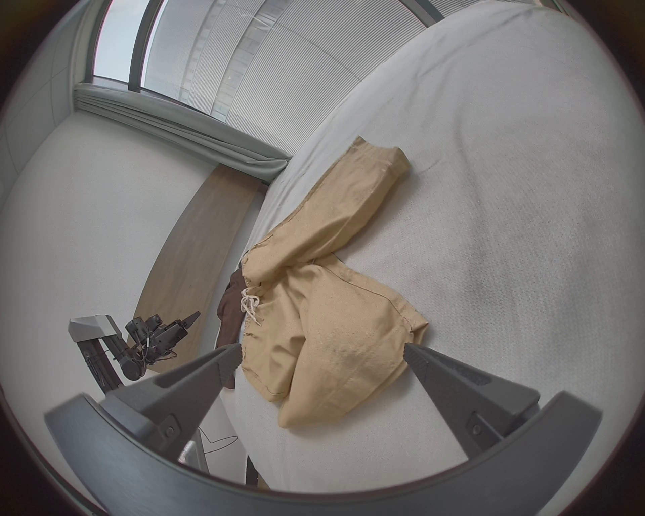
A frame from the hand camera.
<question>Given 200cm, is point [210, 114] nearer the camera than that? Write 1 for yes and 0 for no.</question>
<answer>1</answer>
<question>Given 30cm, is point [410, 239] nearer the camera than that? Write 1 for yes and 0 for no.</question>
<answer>1</answer>
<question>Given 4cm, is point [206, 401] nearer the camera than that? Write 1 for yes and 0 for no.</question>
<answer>0</answer>
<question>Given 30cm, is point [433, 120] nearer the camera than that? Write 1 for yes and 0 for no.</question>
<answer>1</answer>
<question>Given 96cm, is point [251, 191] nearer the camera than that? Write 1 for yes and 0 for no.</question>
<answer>0</answer>
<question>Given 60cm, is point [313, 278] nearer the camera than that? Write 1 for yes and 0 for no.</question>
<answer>1</answer>
